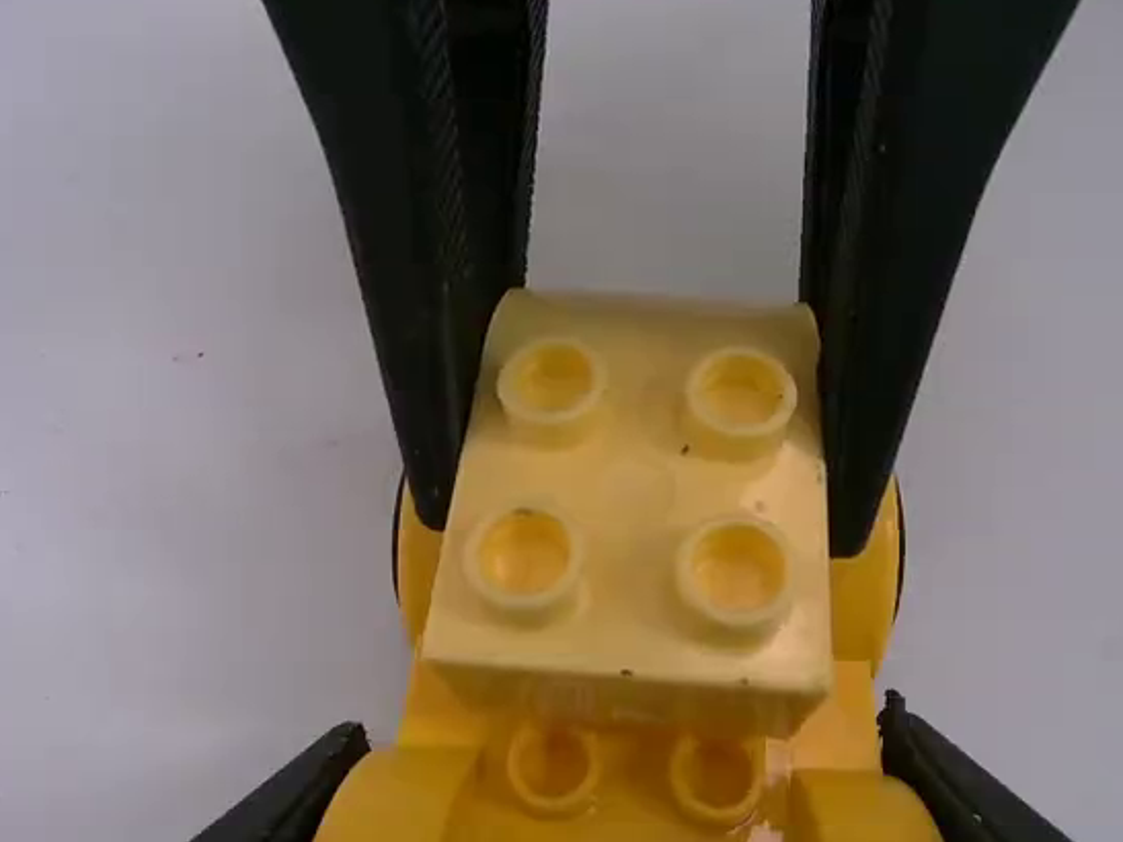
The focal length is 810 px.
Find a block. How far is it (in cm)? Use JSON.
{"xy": [633, 571], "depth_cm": 7.0}
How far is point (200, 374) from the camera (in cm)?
13.8
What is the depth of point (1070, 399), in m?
0.137
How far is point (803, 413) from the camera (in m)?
0.078
